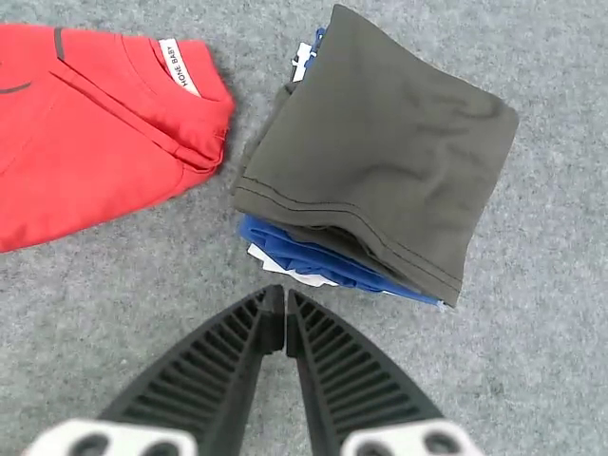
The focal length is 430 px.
(1) In three-dimensional space, how far apart are the dark olive shirt at x=381, y=161 and the blue shirt at x=313, y=255? No need to be exact. Tell me briefly.
Solution: Roughly 8 cm.
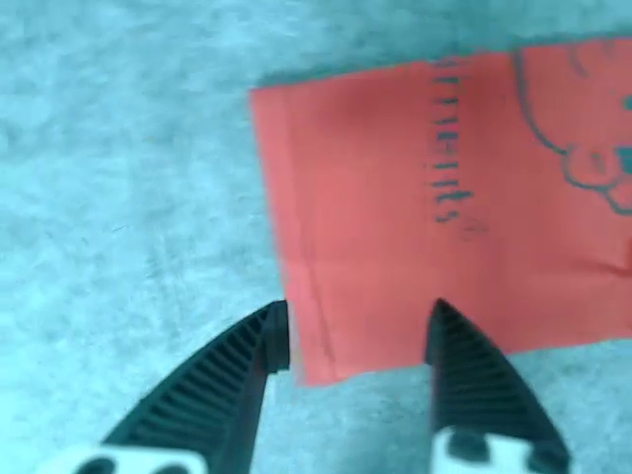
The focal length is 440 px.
(2) In three-dimensional space, how far apart are the red shirt at x=414, y=197 and the spot at x=175, y=286? No need to be exact. Tell me briefly.
Solution: Roughly 12 cm.
